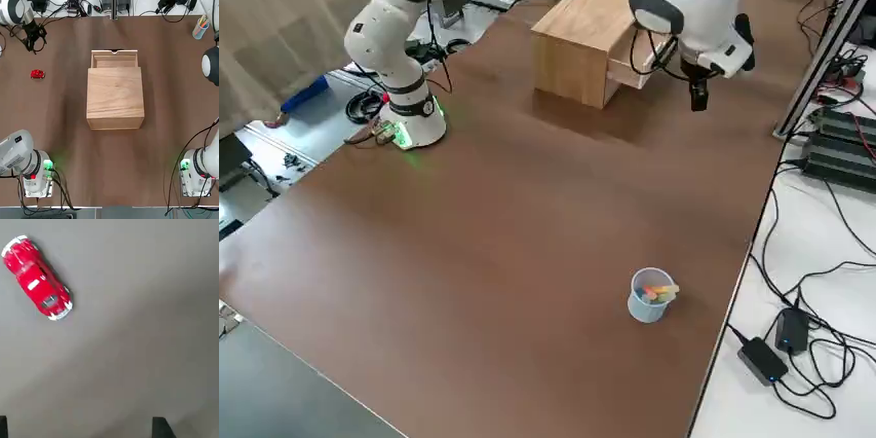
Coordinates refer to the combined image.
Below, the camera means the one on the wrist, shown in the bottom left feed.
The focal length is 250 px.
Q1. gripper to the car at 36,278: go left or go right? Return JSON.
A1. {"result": "left"}

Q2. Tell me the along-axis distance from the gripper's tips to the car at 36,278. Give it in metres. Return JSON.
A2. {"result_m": 0.168}

